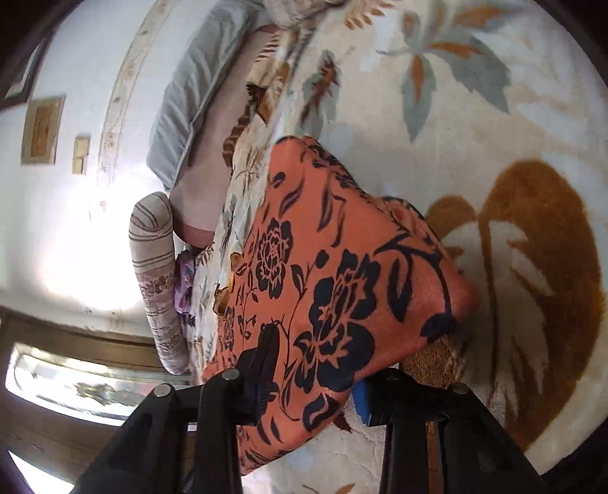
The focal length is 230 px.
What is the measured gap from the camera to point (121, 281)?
0.960m

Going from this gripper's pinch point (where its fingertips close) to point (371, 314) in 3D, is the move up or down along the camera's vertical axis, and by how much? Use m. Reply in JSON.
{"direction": "up", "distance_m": 0.020}

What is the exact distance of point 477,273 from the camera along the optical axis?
77 millimetres

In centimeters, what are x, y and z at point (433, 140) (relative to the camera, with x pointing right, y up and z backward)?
(6.8, 6.9, -10.0)

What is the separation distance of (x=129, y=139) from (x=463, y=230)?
1.040m

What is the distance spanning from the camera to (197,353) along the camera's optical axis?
0.735 m

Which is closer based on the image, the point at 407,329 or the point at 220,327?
the point at 407,329

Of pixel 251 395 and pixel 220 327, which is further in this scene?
pixel 220 327

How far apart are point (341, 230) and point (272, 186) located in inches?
5.53

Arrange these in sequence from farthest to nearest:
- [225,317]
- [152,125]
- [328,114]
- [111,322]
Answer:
[111,322] > [152,125] > [225,317] > [328,114]

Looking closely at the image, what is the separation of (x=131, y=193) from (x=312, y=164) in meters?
0.977

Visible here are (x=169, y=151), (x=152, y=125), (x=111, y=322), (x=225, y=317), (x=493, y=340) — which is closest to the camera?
(x=493, y=340)

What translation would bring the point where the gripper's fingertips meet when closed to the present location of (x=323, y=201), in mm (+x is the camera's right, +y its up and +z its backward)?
(8, 77, -11)

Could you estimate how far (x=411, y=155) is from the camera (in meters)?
0.114

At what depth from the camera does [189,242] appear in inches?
28.08

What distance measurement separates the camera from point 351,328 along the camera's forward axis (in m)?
0.088

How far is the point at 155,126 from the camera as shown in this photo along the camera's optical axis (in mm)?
411

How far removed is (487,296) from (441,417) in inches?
1.95

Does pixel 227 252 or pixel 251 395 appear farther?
pixel 227 252

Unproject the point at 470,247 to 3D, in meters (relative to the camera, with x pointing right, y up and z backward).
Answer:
(0.069, 0.009, -0.082)

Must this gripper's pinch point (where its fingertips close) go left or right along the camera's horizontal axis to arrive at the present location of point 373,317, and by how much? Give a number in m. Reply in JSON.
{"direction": "right", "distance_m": 0.022}

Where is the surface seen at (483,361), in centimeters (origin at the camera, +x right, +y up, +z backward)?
(7.0, -3.7, -6.9)

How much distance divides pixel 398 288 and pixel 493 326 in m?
0.045

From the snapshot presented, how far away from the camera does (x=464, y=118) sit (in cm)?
8.1

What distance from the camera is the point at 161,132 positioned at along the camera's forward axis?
417 millimetres

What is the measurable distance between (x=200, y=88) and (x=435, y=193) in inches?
23.07

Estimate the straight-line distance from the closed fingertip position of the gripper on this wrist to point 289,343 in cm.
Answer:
2.9
